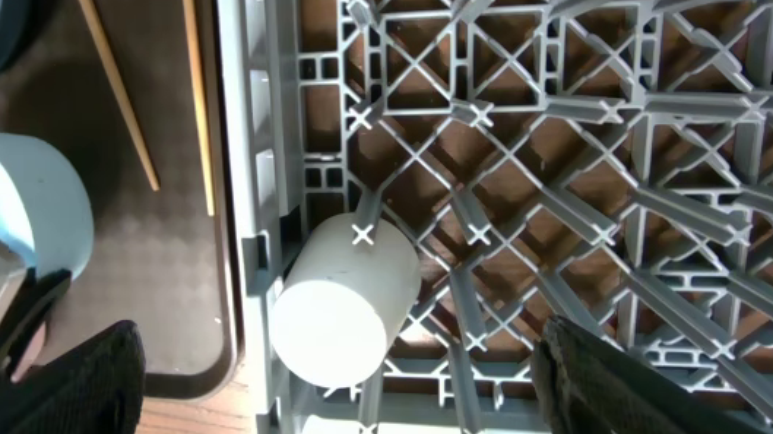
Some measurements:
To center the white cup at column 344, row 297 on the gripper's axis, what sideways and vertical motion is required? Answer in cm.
right 0.5 centimeters, down 7.0 centimeters

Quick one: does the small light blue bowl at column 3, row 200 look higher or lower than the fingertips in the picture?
higher

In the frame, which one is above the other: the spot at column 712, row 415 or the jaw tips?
the jaw tips

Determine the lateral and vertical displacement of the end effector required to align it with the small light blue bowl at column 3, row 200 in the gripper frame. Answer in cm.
left 18.4 centimeters, down 4.5 centimeters

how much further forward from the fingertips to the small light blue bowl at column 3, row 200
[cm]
16.2 centimeters

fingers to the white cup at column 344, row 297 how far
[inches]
5.2 inches

